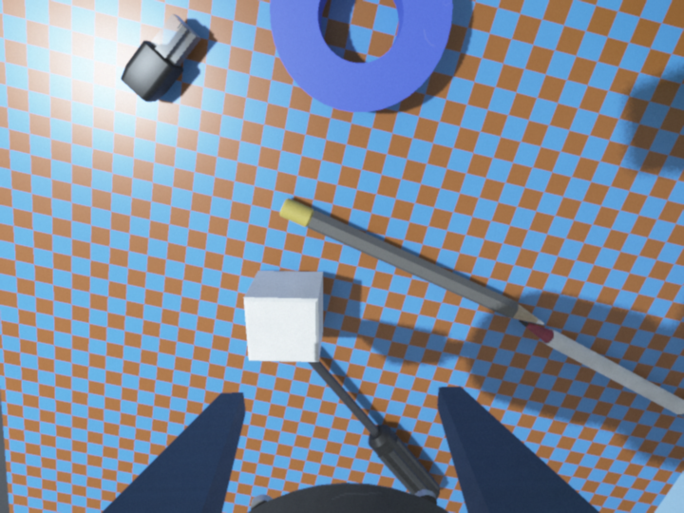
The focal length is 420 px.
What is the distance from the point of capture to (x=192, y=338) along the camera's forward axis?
0.232 metres

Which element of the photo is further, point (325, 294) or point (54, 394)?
point (54, 394)

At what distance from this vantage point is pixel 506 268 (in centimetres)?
21.2

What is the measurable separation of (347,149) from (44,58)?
0.137 meters

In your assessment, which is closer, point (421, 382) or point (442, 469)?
point (421, 382)

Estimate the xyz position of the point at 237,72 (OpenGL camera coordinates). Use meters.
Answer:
(-0.045, 0.080, -0.183)

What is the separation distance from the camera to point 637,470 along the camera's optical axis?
257 millimetres

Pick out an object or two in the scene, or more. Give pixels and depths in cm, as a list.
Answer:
- pen (607, 368): 22.2 cm
- block (284, 316): 18.8 cm
- screwdriver (385, 442): 23.5 cm
- plug (160, 60): 16.9 cm
- pencil (403, 260): 20.3 cm

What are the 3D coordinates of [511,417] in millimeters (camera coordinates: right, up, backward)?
(98, -93, -245)

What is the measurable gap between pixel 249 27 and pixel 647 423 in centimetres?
29.6

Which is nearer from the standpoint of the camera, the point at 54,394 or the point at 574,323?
the point at 574,323

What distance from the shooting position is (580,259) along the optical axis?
8.26 inches

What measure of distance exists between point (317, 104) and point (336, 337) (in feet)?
0.390

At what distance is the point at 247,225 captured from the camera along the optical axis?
20.8 cm

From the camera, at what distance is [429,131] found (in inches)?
7.47

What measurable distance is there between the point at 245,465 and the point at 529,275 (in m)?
0.202

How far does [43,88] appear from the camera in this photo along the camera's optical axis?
18.7cm

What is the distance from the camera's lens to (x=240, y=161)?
0.197 metres
